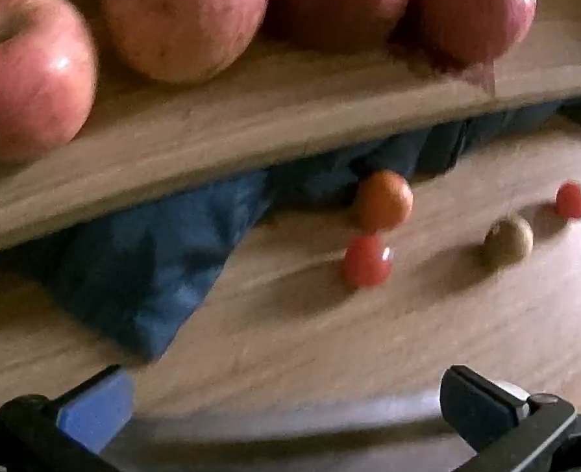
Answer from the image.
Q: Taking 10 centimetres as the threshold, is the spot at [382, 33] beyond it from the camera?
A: yes
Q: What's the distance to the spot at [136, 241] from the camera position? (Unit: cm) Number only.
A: 18.9
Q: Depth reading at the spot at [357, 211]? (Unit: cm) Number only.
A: 24.4
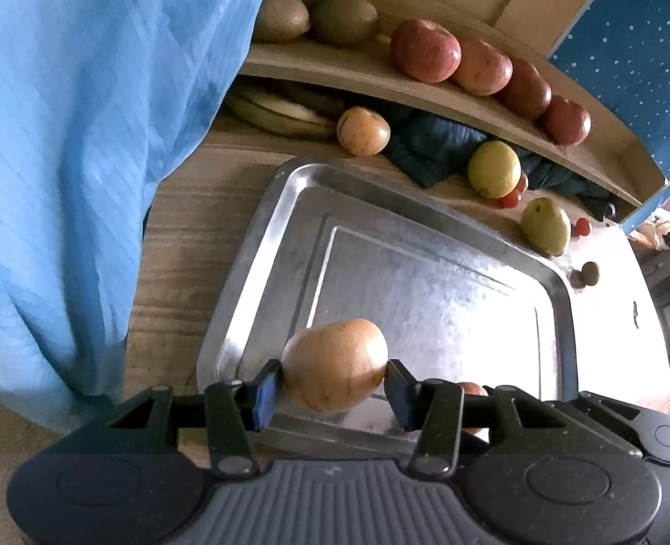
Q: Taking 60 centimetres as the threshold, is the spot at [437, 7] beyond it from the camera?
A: no
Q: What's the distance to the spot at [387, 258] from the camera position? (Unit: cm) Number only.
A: 24.4
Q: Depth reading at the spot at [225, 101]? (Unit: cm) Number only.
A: 26.3
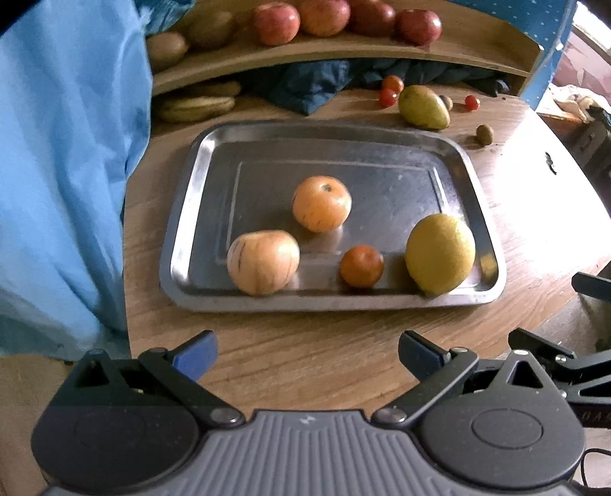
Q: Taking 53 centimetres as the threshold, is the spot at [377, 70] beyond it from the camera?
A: no
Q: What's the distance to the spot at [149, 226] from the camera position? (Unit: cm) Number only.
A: 24.5
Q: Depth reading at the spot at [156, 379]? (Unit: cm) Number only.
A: 7.2
